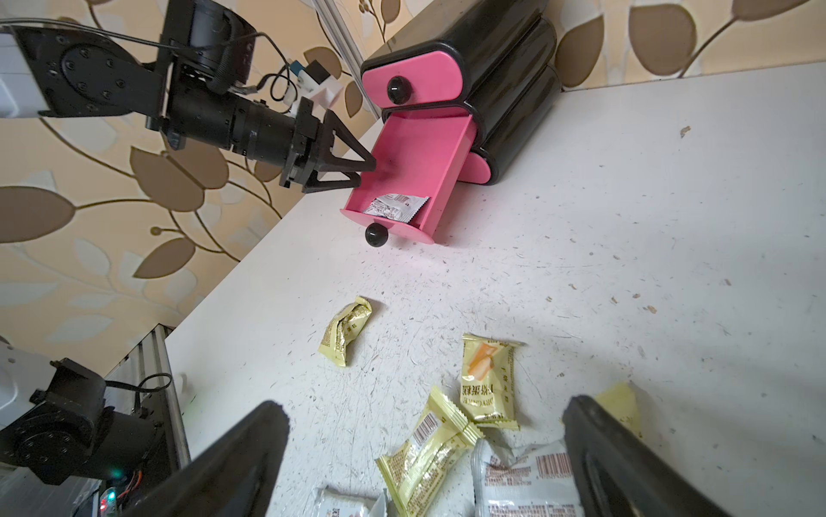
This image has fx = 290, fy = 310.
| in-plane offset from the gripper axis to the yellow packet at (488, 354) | right: 6 cm, down: 10 cm |
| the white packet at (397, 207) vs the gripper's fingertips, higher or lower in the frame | higher |
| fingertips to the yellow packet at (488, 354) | 17 cm |
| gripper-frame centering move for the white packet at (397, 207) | left: 3 cm, down: 3 cm |
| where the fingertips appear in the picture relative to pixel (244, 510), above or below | above |
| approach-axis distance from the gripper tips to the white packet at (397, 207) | 29 cm |
